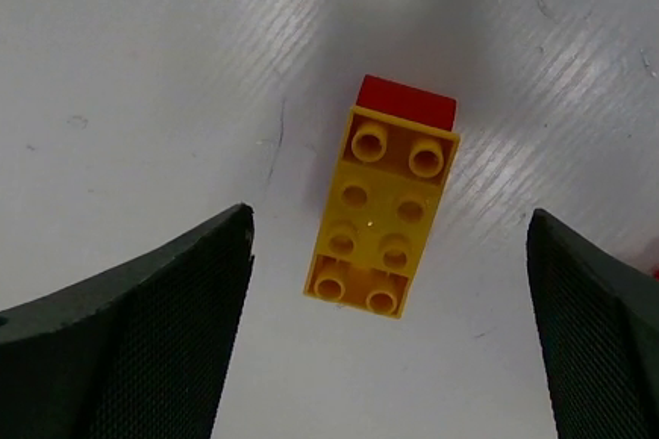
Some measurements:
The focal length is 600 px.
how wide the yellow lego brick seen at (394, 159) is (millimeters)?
31 millimeters
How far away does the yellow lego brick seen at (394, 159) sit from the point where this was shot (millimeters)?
170 millimeters
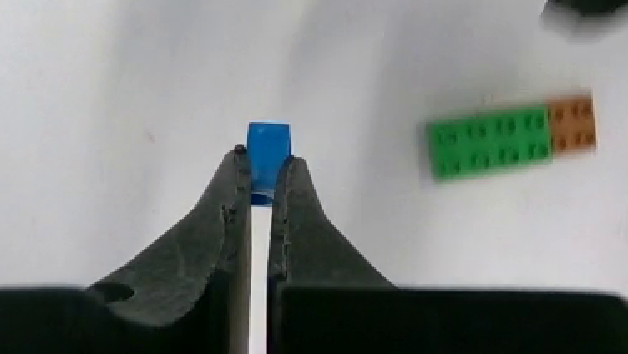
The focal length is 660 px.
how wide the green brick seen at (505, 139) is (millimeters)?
30 millimeters
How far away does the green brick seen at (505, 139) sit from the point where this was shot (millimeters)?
344 millimeters
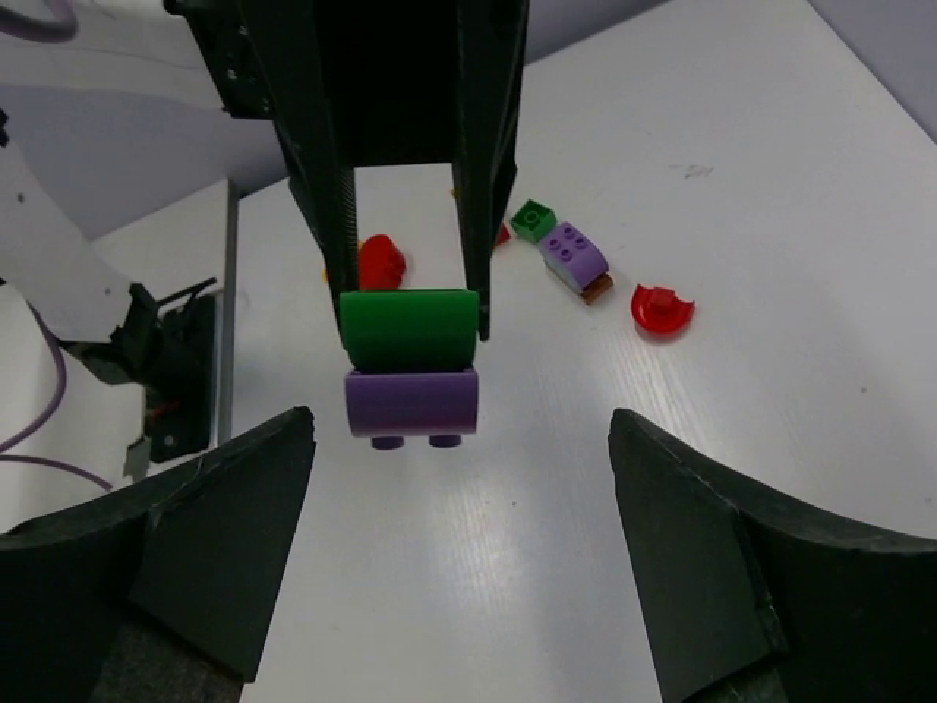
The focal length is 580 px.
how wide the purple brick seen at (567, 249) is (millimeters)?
54 millimeters
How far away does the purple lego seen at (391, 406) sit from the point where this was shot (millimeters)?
137 millimeters
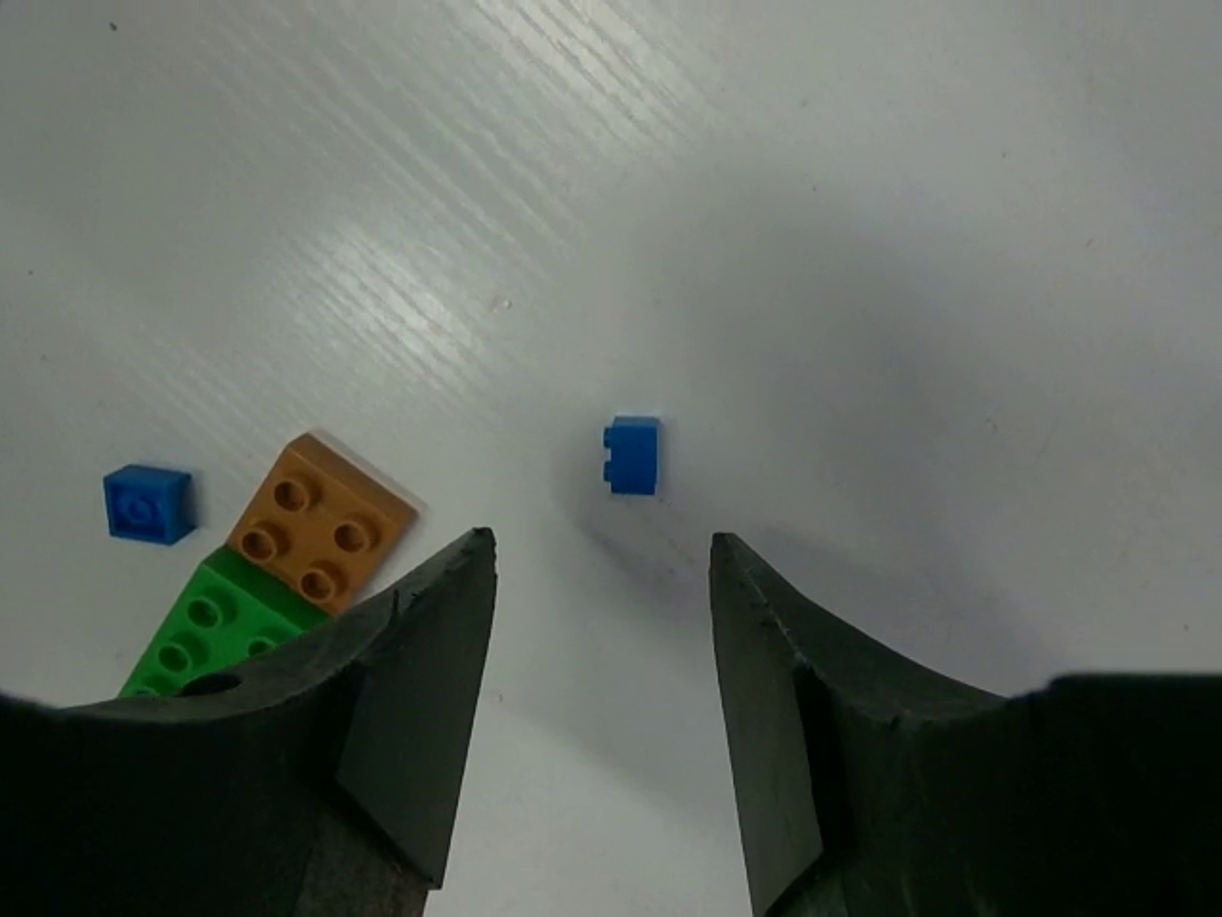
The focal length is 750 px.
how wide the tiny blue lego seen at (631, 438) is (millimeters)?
10 millimeters
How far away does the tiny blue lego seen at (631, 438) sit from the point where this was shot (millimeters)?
163 millimeters
